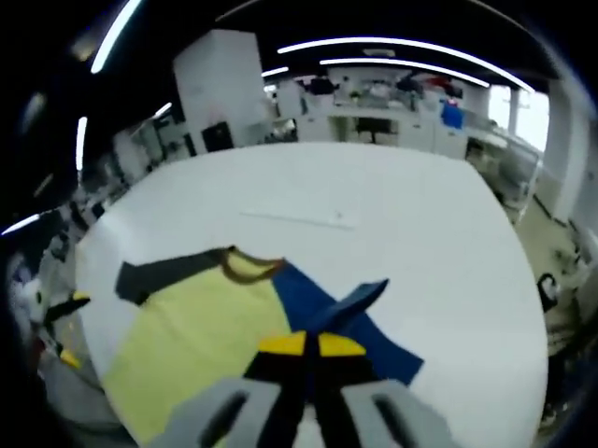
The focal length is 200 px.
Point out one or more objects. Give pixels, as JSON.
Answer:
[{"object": "blue sleeve", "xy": [348, 301]}]

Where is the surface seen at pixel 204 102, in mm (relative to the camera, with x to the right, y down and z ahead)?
(-1436, -1942, 1949)

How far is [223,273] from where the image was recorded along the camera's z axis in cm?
33.1

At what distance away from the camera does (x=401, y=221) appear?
1.251ft

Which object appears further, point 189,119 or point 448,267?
point 189,119

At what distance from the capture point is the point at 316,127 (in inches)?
77.31

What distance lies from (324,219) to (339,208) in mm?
53

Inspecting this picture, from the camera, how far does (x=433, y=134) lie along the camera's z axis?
1.529m

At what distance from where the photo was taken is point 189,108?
199.0cm

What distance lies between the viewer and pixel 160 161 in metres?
3.811

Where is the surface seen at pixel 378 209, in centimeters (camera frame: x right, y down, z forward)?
(16.3, -7.1, 42.0)

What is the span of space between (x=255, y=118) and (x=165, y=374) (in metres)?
2.691

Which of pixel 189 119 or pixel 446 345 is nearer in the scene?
pixel 446 345

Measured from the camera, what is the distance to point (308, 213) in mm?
441

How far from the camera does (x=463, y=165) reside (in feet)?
1.923

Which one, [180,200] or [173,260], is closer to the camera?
[173,260]

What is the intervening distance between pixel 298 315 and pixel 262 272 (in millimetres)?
105

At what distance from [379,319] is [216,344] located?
233 millimetres
